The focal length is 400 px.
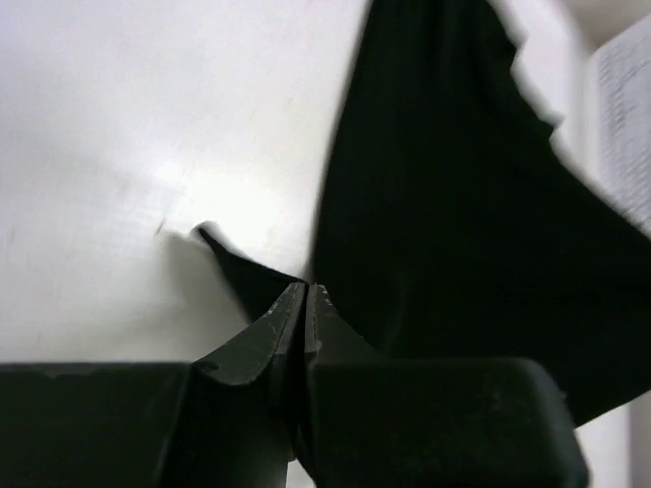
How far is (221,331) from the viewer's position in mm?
203

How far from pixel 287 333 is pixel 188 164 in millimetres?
133

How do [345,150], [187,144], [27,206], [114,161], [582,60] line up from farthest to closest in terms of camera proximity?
1. [582,60]
2. [345,150]
3. [187,144]
4. [114,161]
5. [27,206]

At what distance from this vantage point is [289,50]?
0.237 metres

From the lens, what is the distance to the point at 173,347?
188 mm

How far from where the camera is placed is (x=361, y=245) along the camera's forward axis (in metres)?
0.258

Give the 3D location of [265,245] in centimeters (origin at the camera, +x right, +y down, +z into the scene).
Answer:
(-2.9, -0.2, 22.1)

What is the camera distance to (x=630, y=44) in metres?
0.521

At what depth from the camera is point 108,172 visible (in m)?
0.173

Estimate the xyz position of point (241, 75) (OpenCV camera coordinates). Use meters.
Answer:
(-0.042, -0.095, 0.216)

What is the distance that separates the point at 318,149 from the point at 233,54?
0.072 metres

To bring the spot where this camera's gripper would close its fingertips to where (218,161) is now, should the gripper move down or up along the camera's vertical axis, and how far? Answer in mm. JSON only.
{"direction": "up", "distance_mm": 62}

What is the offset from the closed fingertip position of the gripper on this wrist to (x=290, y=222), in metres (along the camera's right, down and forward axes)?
(-0.011, -0.033, 0.082)

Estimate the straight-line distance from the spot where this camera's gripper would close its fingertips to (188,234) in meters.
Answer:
0.078

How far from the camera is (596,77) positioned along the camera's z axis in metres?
0.555

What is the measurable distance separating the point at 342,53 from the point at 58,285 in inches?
8.52

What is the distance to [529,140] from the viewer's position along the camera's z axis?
0.368 meters

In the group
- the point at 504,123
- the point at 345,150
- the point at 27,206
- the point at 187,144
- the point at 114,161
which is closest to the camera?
the point at 27,206

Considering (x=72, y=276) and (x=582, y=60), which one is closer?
(x=72, y=276)

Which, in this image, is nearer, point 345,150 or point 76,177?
point 76,177

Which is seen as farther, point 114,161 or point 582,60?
point 582,60

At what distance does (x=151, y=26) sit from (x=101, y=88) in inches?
1.63

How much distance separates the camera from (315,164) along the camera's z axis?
0.805 ft

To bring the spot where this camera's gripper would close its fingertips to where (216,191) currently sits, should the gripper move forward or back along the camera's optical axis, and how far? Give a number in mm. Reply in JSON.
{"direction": "forward", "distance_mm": 55}

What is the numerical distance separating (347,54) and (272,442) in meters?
0.262

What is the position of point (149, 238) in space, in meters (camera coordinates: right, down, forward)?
(-0.078, -0.005, 0.183)

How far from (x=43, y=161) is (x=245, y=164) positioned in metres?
0.092
